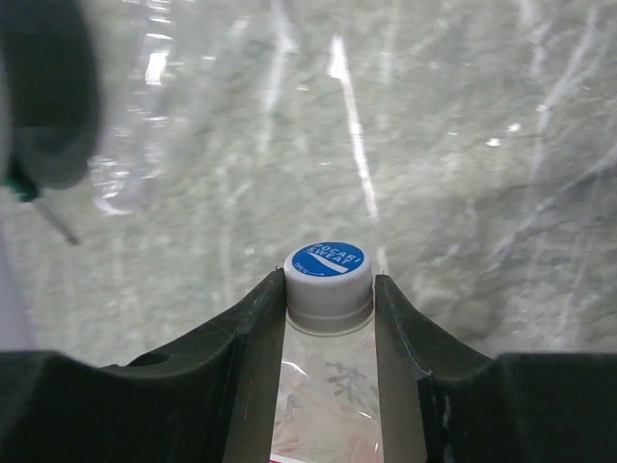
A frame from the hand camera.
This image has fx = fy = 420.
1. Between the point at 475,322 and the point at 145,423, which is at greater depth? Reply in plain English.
the point at 475,322
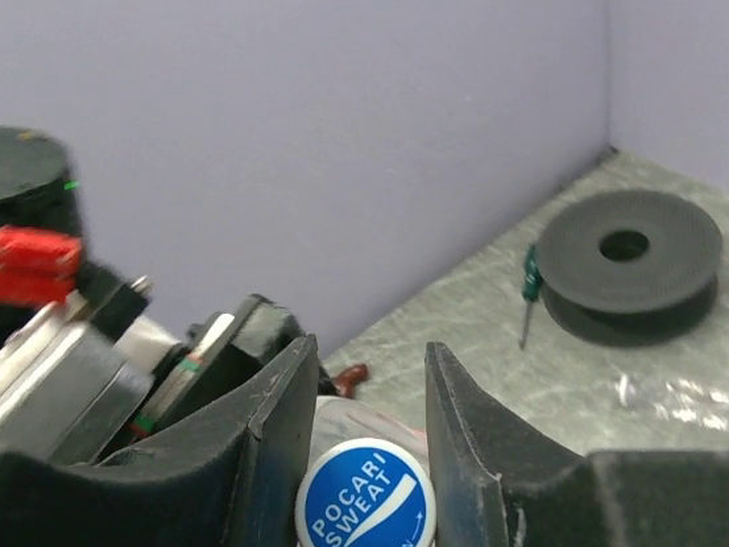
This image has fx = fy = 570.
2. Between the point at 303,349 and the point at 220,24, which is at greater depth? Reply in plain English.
the point at 220,24
